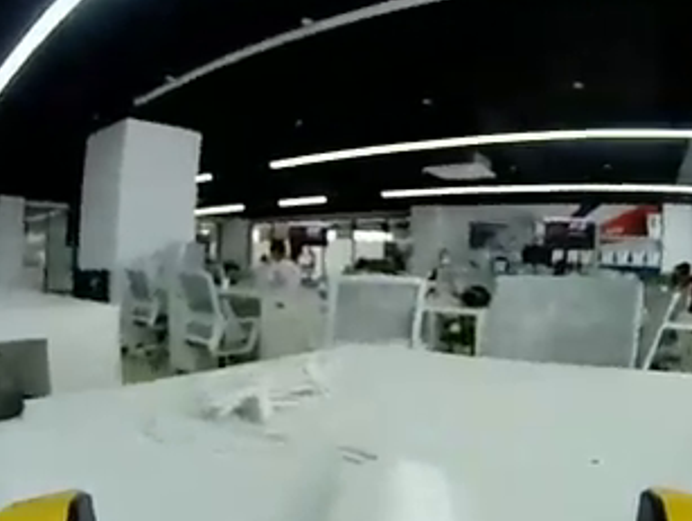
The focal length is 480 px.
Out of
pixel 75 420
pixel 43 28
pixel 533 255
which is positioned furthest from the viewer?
pixel 533 255

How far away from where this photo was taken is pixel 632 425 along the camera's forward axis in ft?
1.801

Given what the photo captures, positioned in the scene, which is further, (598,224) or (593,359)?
(598,224)

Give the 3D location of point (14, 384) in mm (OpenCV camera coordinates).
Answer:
(-1640, 575, 1875)

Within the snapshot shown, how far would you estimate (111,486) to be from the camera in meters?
0.375

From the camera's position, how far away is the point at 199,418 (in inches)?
23.62

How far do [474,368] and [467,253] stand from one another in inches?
141.27

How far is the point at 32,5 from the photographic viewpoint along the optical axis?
2375 millimetres

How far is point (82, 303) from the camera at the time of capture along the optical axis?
6.864 feet

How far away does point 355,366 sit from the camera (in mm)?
1017

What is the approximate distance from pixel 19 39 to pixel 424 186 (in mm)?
3829

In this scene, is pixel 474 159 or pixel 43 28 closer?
pixel 43 28

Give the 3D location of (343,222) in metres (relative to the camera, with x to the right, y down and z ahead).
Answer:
(-0.025, -0.393, 4.864)

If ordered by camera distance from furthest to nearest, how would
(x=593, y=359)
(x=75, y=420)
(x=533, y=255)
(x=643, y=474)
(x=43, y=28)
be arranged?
(x=533, y=255)
(x=43, y=28)
(x=593, y=359)
(x=75, y=420)
(x=643, y=474)

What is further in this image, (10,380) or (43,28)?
(43,28)

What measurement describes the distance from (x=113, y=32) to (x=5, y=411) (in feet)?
11.371

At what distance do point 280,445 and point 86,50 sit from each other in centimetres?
389.7

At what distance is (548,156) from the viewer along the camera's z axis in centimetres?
415.9

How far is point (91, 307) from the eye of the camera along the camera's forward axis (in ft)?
6.402

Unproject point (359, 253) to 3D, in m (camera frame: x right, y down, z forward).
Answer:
(0.135, -0.069, 4.803)

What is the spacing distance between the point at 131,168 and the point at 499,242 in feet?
11.647

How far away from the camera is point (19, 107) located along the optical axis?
3894 mm

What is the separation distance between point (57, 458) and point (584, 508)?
524mm
